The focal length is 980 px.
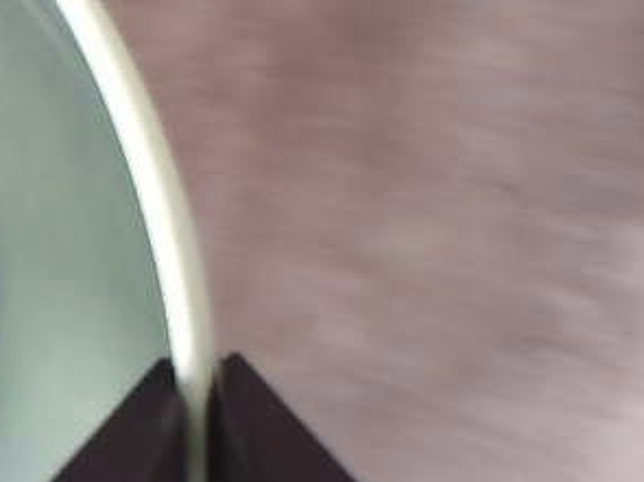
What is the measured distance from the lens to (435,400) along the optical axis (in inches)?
8.84

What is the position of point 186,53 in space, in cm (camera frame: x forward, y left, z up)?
(25.8, 3.6, 5.0)

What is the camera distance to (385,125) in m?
0.233

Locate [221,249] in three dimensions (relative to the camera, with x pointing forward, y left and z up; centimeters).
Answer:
(25.0, 2.5, -0.2)

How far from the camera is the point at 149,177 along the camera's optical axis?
0.404 ft

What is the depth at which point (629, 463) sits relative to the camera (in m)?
0.206

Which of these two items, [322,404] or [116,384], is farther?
[322,404]

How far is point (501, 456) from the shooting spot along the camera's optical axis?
0.218 m

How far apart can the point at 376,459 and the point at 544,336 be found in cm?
4.8

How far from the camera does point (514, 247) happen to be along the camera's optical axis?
217 millimetres

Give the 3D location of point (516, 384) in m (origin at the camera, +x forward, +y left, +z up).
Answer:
(0.216, -0.040, -0.030)

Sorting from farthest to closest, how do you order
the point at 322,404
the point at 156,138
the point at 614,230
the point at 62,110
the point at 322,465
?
the point at 322,404 > the point at 614,230 > the point at 62,110 > the point at 156,138 > the point at 322,465

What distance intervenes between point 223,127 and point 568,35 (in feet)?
0.283

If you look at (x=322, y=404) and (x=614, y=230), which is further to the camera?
(x=322, y=404)

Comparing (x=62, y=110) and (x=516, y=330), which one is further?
(x=516, y=330)

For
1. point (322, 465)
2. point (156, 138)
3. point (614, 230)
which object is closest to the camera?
point (322, 465)

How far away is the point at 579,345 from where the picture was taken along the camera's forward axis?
0.211 m

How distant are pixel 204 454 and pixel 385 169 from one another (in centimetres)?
12.8

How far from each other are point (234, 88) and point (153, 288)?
0.319 feet

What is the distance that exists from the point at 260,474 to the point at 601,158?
140mm

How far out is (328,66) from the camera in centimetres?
24.0

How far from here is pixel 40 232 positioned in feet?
0.608

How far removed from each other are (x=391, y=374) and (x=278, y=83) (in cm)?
7.6
